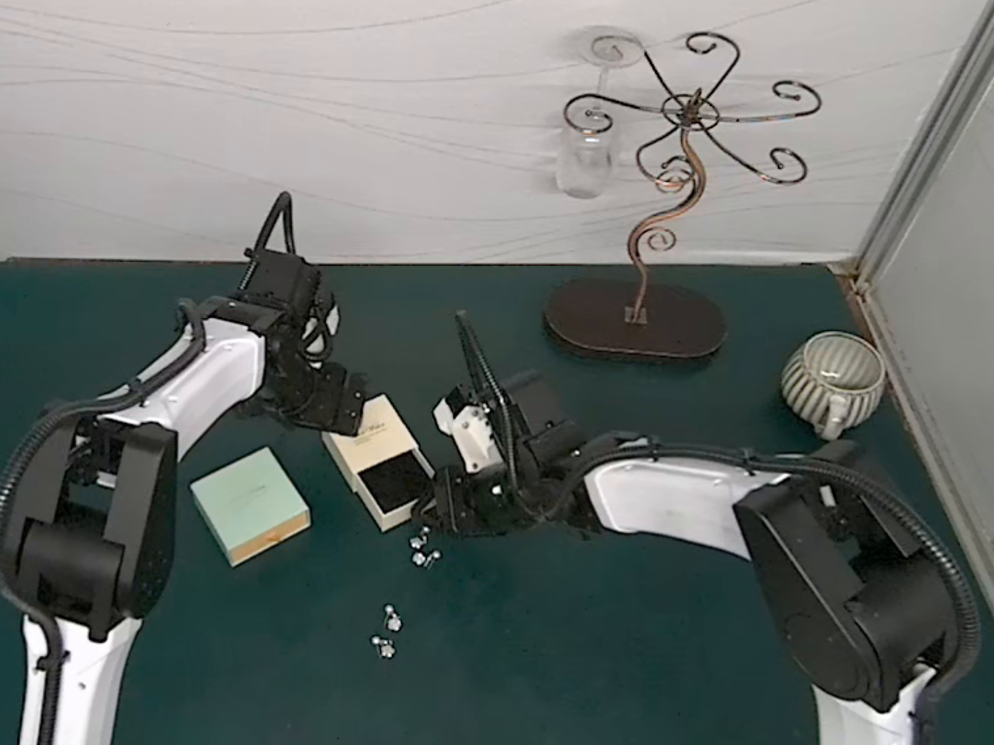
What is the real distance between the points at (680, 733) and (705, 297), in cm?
55.2
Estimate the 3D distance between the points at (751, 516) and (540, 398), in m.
0.279
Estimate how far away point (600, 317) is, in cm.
117.5
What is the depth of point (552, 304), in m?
1.189
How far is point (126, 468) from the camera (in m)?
0.597
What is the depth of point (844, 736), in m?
0.602
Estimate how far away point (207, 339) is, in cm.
72.9
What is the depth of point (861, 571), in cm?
56.2
